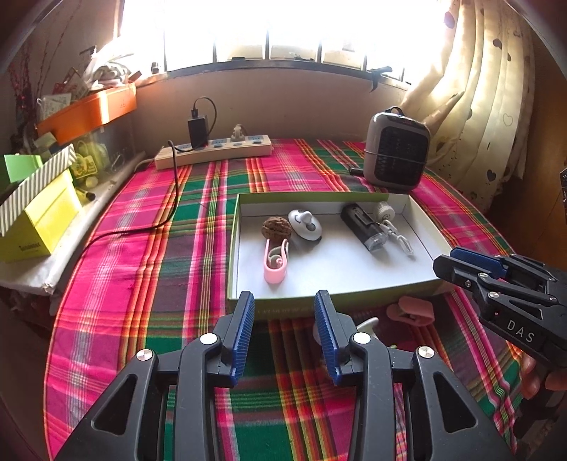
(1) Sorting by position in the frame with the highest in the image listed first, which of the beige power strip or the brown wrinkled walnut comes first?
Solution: the beige power strip
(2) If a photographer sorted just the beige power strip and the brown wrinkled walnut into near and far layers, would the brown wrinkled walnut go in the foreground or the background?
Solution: the foreground
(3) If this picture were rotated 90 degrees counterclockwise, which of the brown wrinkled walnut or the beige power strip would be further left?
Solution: the beige power strip
